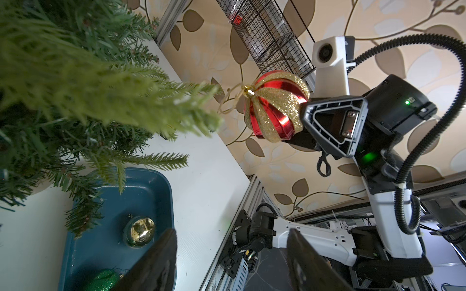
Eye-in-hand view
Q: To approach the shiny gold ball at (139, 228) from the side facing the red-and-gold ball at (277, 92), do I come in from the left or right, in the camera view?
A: Right
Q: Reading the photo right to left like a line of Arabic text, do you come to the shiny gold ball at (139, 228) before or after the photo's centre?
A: After
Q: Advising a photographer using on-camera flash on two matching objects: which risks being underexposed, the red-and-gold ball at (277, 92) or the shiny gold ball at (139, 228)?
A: The shiny gold ball
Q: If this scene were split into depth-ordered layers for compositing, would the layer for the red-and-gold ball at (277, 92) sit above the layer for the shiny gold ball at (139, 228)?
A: Yes
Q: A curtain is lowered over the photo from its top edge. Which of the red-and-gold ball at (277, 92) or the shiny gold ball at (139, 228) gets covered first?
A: The red-and-gold ball
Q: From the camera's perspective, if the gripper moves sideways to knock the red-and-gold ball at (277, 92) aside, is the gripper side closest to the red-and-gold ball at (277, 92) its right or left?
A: Right
